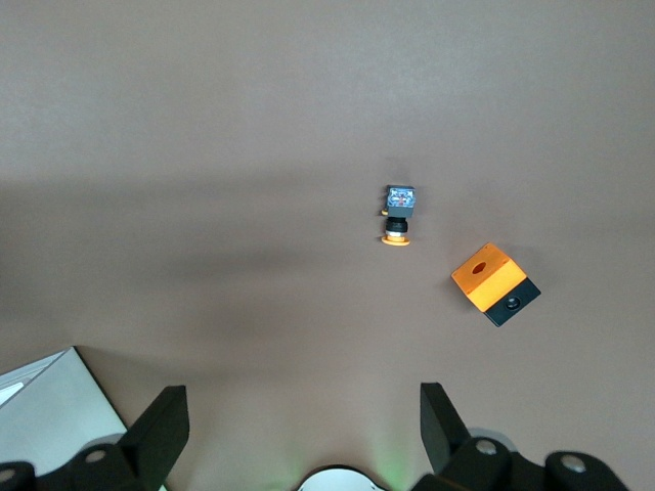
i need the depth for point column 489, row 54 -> ~0.481 metres
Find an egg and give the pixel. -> I can't see the egg here.
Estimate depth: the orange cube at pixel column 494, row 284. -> ~0.494 metres
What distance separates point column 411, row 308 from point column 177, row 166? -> ~0.385 metres
